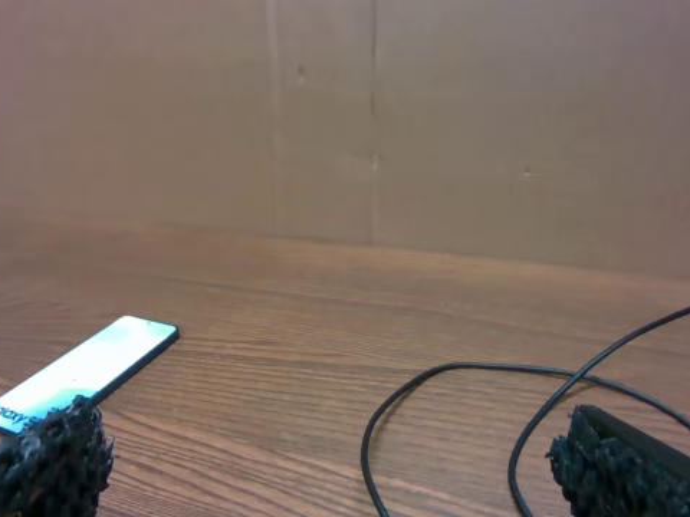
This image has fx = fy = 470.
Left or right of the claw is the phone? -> left
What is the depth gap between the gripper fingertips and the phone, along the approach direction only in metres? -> 0.258
